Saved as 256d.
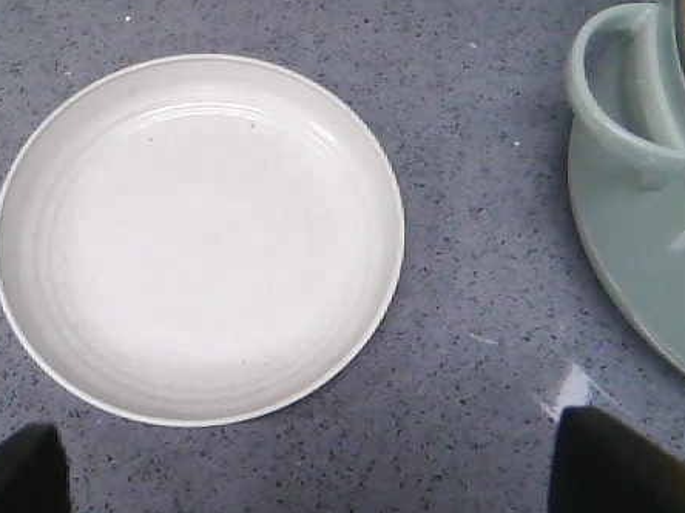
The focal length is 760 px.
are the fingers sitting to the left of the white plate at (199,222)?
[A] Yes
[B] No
B
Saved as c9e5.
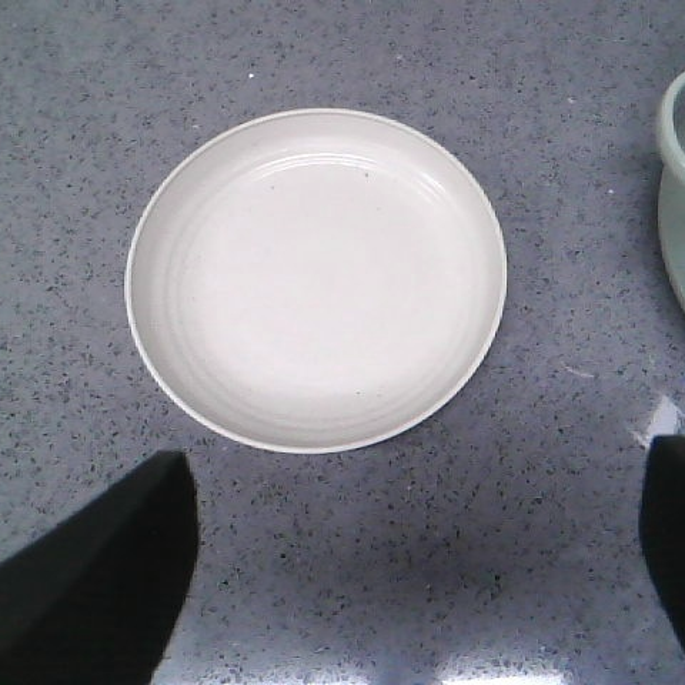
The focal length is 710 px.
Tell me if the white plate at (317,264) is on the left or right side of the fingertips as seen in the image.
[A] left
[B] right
A
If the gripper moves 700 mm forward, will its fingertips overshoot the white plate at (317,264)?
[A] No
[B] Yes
B
